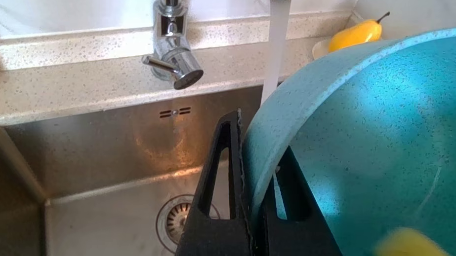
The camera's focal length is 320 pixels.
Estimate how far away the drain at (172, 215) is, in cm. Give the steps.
Actual span ≈ 9.3 cm
Edges: (163, 245), (178, 196)
Span in the image = √((178 − 163)² + (245 − 196)²) = 51 px
Depth = focal length × actual span ÷ span in the image = 320 × 9.3 ÷ 51 = 58.4 cm
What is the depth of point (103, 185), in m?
0.580
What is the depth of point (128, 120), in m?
0.478
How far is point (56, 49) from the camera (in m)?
0.460
